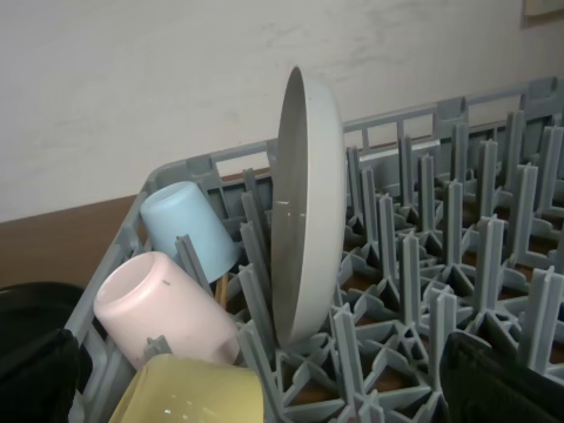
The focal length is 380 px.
* **fingertip plane to the plate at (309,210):** 82 mm
* **pre-approach end effector alignment for the plate:** right by 23 mm, then up by 0 mm
